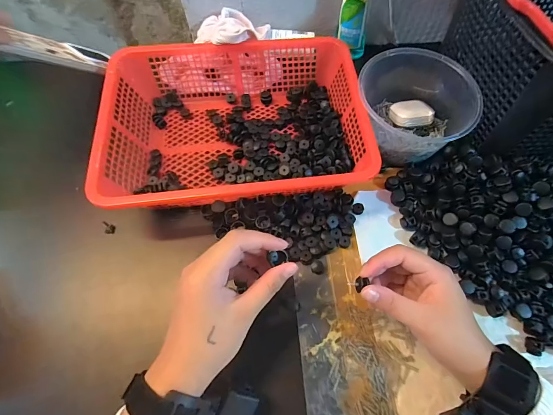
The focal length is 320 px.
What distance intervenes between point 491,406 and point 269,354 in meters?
0.199

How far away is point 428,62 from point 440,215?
0.672ft

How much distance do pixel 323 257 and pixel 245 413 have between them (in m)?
0.168

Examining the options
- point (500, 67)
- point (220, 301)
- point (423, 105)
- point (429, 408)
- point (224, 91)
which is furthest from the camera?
point (224, 91)

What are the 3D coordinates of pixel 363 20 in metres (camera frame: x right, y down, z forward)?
(0.126, -0.270, 0.454)

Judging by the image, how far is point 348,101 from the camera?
399mm

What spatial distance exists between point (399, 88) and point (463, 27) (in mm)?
102

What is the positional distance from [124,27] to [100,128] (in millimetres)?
346

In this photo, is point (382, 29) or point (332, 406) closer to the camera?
point (332, 406)

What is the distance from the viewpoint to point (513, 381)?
23.5 centimetres

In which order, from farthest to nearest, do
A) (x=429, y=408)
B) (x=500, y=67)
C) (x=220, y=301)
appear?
(x=500, y=67) → (x=429, y=408) → (x=220, y=301)

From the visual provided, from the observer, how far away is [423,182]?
0.377 m

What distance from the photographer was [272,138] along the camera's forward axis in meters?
0.429

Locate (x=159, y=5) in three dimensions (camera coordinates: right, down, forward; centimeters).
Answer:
(-19.5, -34.3, 56.9)

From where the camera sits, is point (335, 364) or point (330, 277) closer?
point (335, 364)

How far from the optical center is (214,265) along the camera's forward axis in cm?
24.6

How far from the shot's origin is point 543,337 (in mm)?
299

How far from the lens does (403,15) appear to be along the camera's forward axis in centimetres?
48.7

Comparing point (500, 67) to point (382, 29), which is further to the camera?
point (382, 29)

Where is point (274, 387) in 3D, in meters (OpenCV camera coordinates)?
(-0.001, 0.175, 0.314)

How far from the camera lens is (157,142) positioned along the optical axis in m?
0.444

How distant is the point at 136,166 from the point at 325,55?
11.29 inches

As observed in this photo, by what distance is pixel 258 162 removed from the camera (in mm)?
412
